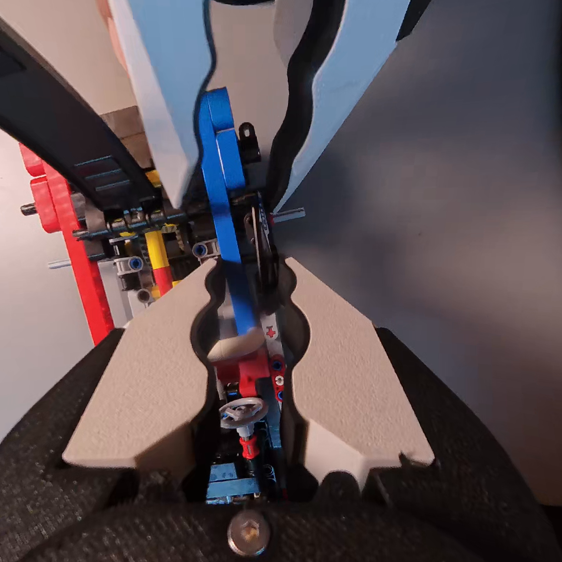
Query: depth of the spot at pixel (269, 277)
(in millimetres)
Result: 140 mm, roughly.
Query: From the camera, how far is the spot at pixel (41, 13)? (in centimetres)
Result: I'd say 17.6 cm.
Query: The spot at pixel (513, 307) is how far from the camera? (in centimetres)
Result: About 19.3 cm.
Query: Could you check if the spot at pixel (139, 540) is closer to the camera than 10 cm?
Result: yes
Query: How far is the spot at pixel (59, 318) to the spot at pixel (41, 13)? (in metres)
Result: Estimated: 0.162 m.
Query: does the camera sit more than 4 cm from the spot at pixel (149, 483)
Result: yes
